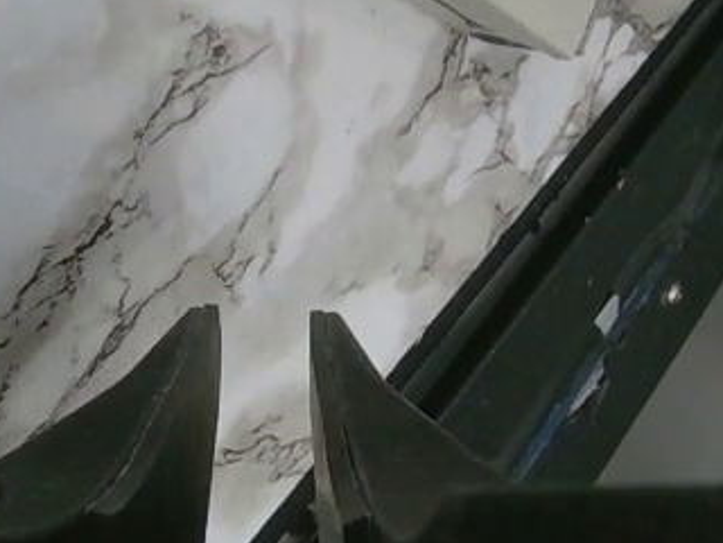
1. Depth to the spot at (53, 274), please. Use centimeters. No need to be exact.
About 16 centimeters.
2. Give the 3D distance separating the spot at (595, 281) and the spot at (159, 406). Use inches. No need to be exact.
About 10 inches.
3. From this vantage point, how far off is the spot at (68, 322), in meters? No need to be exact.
About 0.16 meters.
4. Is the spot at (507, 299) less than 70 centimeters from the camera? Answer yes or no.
Yes.
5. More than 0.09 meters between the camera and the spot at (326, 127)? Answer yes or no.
Yes.
